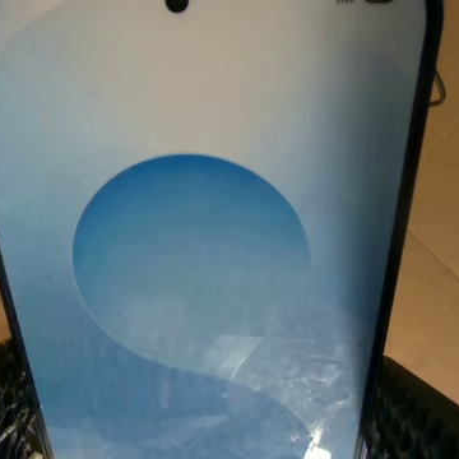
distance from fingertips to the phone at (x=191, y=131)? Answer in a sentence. The phone at (x=191, y=131) is located 5.6 centimeters from the end effector's fingertips.
